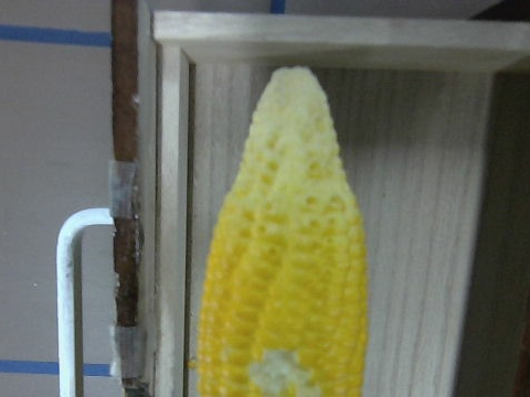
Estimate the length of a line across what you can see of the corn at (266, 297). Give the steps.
Physical span ≈ 4.0 cm
Edges: (203, 293), (366, 305)
Span in pixels = sqrt((366 - 203)^2 + (305 - 293)^2) = 163 px
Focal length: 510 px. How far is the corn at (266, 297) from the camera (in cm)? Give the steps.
Depth = focal length * physical span / span in pixels = 510 * 4.0 / 163 = 12.5 cm
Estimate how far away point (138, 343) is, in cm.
19.1
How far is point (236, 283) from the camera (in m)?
0.120
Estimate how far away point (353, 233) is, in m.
0.120
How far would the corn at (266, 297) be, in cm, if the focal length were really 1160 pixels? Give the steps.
Depth = focal length * physical span / span in pixels = 1160 * 4.0 / 163 = 28.5 cm
